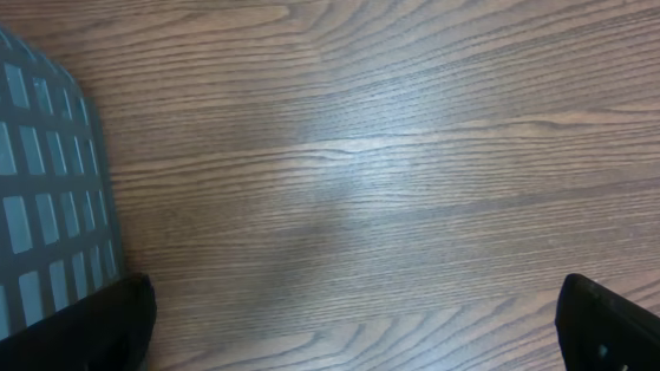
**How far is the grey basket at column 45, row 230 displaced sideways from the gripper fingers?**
About 15.9 cm left.

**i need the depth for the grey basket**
Somewhere near 19.9 cm.

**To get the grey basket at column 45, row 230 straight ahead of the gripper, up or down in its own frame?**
Shift down.

